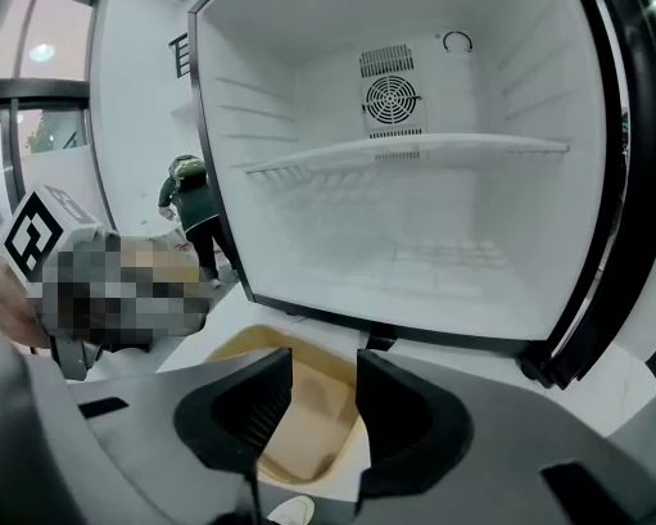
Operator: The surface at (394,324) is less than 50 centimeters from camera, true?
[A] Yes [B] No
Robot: A
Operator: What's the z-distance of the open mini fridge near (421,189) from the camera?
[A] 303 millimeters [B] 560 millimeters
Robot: A
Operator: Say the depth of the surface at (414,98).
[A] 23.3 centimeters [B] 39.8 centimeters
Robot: A
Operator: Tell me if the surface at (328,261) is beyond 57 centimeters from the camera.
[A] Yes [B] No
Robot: B
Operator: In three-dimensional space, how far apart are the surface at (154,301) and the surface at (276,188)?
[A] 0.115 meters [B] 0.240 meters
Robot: B
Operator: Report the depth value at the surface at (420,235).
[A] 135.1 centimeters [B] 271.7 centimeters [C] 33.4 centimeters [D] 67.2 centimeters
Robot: C
